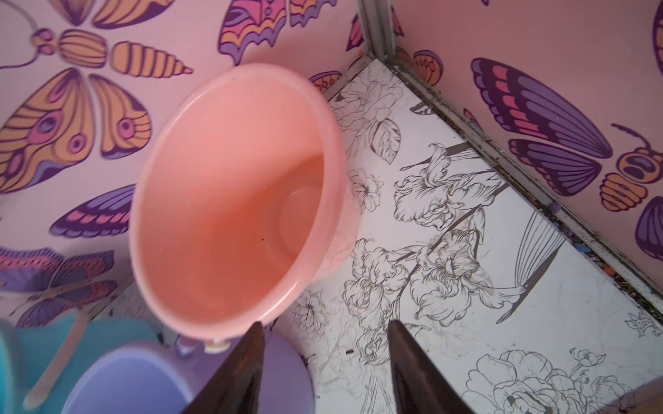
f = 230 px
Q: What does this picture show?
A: It shows pink, purple and teal plastic containers on a white floral-patterned surface with butterfly-printed panels around it, seen from just behind two dark gripper fingers.
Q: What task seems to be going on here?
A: The gripper seems to be handling or sorting the colourful plastic containers.
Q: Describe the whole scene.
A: A salmon-pink round plastic container sits tilted on a white surface printed with black line drawings of flowers, with purple and teal plastic containers at the lower left. Pink panels decorated with purple and orange butterflies stand behind and to the right. Two dark gripper fingers reach in from the bottom edge.
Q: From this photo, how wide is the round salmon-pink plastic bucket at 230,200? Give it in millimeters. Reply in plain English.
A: 205 millimetres or so.
